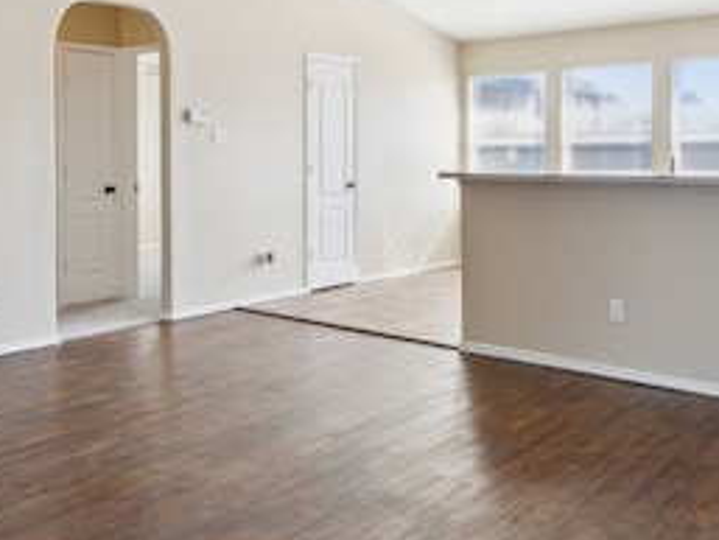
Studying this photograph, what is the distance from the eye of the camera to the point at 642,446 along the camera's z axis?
3552 mm

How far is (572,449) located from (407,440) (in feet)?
2.26

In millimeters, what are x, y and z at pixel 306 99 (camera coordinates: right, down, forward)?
(-473, -1523, 6937)

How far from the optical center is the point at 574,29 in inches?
332

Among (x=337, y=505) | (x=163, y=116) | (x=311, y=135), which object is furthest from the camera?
(x=311, y=135)

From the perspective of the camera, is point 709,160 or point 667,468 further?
point 709,160

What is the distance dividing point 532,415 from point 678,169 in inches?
199

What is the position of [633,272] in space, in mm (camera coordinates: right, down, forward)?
(1464, -8, 4389)

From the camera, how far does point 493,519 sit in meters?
2.89

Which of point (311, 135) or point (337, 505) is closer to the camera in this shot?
point (337, 505)

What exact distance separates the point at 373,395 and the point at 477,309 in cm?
106

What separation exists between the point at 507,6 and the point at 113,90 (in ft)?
13.0

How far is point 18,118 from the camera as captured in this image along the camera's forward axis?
4954 mm

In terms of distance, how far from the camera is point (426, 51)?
854 centimetres

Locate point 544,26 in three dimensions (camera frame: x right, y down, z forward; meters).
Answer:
(1.99, -2.64, 8.42)

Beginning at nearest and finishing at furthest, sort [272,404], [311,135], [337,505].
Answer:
[337,505]
[272,404]
[311,135]

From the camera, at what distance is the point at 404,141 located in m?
8.30

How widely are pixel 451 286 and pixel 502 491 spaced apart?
456 centimetres

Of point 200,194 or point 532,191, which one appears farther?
point 200,194

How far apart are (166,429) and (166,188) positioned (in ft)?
8.69

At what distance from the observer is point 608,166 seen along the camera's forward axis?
340 inches

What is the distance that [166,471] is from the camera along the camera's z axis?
129 inches

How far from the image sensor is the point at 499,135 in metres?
9.14
